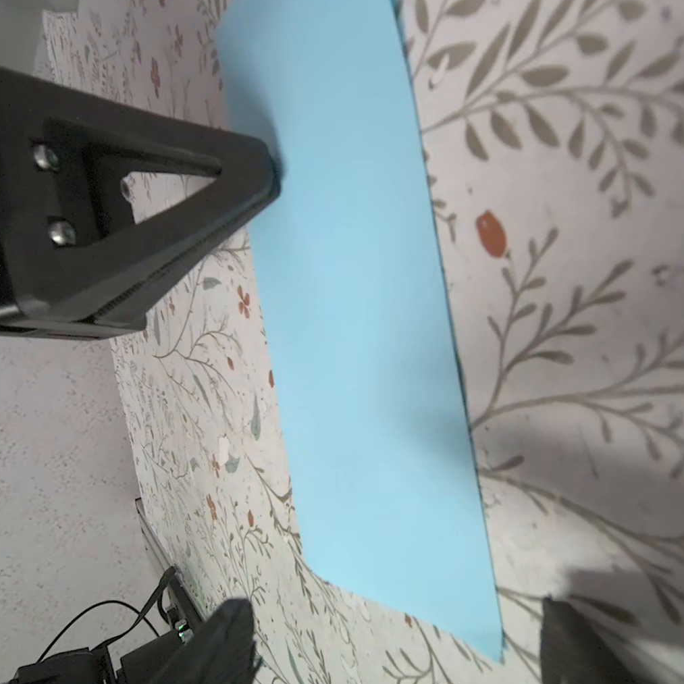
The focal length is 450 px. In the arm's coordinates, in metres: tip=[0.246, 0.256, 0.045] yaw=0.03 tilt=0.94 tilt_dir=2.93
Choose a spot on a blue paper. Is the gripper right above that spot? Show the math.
Blue paper: pixel (308, 40)
Going straight down, the gripper lands at: (489, 565)
Offset right in the image ≈ -0.070 m
Offset up in the image ≈ 0.123 m
Image right, in the arm's axes = (cos(yaw), sin(yaw)) = (cos(0.03), sin(0.03)) = (1.000, 0.030)
Image up, in the arm's axes = (-sin(yaw), cos(yaw)) = (-0.030, 1.000)
Move = offset right × image right + offset up × image up = -0.070 × (1.000, 0.030) + 0.123 × (-0.030, 1.000) = (-0.074, 0.121) m
Goal = tip + move = (0.246, 0.256) + (-0.074, 0.121) = (0.172, 0.377) m
Distance to move = √((-0.074)² + 0.121²) = 0.142 m
Lined up (within 0.02 m)? 0.142 ≥ 0.02, so no
